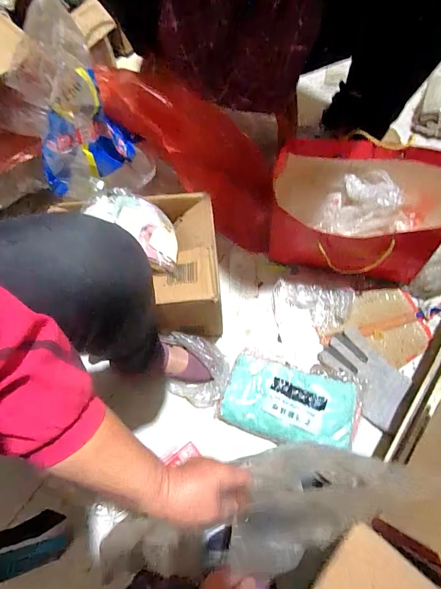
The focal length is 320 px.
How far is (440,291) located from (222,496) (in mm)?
634

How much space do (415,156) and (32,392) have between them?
691 mm

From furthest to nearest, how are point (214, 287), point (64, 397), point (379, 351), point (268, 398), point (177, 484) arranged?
point (379, 351) → point (268, 398) → point (214, 287) → point (177, 484) → point (64, 397)

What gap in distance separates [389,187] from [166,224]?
0.427 m

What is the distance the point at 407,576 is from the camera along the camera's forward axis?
1.013 feet

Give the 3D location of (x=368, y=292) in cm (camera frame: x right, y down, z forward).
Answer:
(32.7, -0.3, 70.5)

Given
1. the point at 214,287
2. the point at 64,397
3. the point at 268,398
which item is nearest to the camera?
the point at 64,397

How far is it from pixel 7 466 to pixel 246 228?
2.263 ft

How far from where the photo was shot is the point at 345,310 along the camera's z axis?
0.682 meters

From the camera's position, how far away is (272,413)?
59.2 centimetres

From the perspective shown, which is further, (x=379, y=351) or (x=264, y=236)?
(x=264, y=236)

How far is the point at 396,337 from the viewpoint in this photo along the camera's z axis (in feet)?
2.214

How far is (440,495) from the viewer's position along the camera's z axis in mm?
324

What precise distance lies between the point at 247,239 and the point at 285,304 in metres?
0.212

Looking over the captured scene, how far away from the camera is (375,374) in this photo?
2.085ft

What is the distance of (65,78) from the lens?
0.518 meters

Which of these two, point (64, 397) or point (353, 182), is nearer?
point (64, 397)

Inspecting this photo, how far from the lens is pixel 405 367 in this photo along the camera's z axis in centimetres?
64.7

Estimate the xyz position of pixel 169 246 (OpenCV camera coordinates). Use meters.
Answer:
(-0.088, -0.082, 0.557)

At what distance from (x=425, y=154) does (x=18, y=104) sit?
2.386 ft

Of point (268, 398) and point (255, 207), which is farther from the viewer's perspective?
point (255, 207)

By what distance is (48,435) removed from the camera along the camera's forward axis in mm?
245

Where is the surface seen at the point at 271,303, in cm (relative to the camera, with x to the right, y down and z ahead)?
(11.6, 2.1, 72.1)
